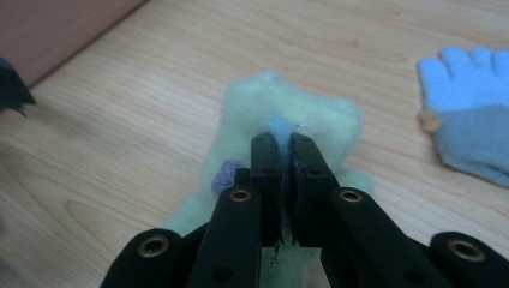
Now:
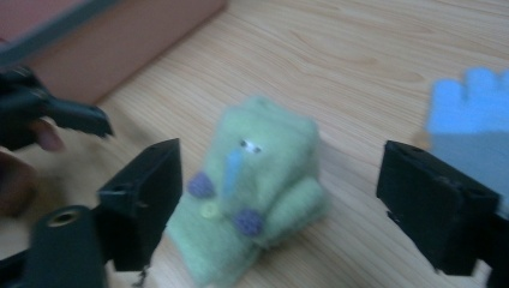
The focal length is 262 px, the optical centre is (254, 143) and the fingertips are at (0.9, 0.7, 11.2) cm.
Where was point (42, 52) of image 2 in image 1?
out of view
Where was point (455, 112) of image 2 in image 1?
[450, 89]
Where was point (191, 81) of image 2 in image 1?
[148, 70]
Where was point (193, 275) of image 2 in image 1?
out of view
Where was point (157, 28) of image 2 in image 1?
[92, 1]
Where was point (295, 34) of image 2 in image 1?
[267, 14]
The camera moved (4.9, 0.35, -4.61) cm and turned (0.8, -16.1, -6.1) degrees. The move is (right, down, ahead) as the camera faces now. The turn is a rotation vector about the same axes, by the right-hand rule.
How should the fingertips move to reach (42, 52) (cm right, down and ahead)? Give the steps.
Match in image 1: out of view, so can't triangulate
Depth ≈ 21.6 cm
Right of the camera ≈ -17.6 cm
Down from the camera ≈ -7.6 cm
From the fingertips = (right, down, depth) - fingertips = (-17.6, -7.6, 21.6) - (0.9, 0.7, 11.2) = (-18.5, -8.3, 10.4) cm
Between the fingers? no
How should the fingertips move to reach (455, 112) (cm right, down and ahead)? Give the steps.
Match in image 1: (450, 89)
Lens distortion: small
Corrected for the turn = (450, 89) rotated by (-0.8, 16.1, 6.1) degrees = (606, 108)
Shift in x = 606 - 455 = 151 px
Pixels from centre = 606 - 254 = 352 px
Depth = (focal length * move right - pixels from centre * move ahead) / shift = (262 * 4.9 - 352 * (-4.61)) / 151 = (1283.8 - (-1622.72)) / 151 = 2906.52 / 151 = 19.2 cm
Right of the camera ≈ 14.9 cm
Down from the camera ≈ -2.3 cm
From the fingertips = (right, down, depth) - fingertips = (14.9, -2.3, 19.2) - (0.9, 0.7, 11.2) = (14.0, -3.0, 8.0) cm
Between the fingers? no
